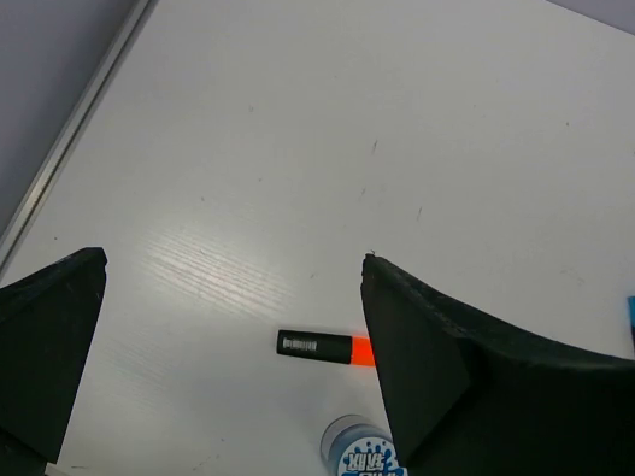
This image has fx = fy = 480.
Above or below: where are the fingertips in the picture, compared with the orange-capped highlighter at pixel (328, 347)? Above.
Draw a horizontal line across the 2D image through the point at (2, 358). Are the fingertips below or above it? Above.
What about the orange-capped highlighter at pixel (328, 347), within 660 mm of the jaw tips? Yes.
